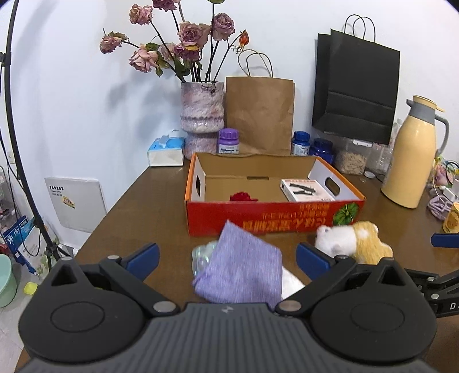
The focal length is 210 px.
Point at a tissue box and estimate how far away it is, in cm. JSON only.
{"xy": [166, 150], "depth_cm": 58.8}
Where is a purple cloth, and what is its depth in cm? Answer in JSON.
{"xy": [243, 271], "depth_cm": 24.4}
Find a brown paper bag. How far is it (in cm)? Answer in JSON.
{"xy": [258, 104], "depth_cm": 59.1}
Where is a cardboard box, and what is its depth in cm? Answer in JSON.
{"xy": [217, 176], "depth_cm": 54.9}
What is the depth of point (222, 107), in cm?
59.5
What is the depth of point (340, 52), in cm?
46.0
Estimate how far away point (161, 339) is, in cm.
4.3
